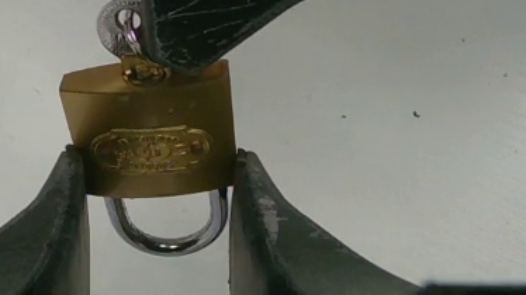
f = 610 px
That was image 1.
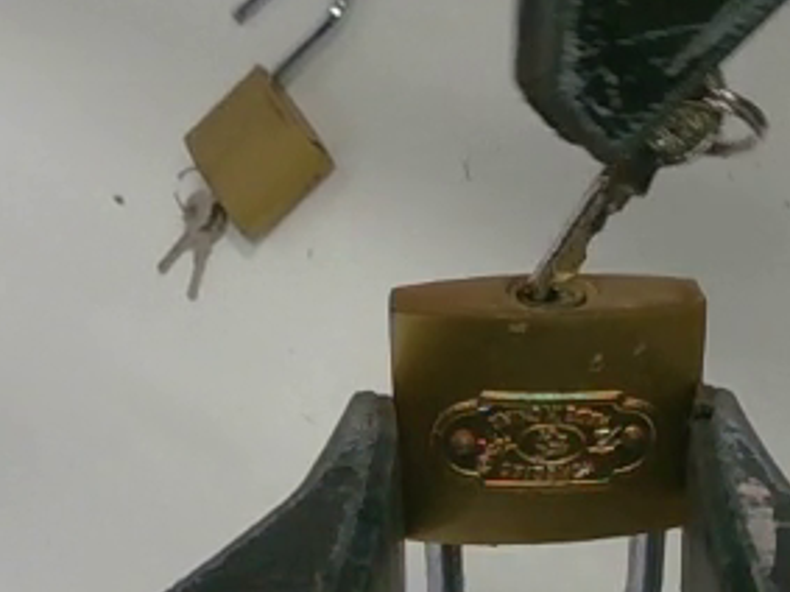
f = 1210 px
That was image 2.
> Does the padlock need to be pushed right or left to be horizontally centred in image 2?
Left.
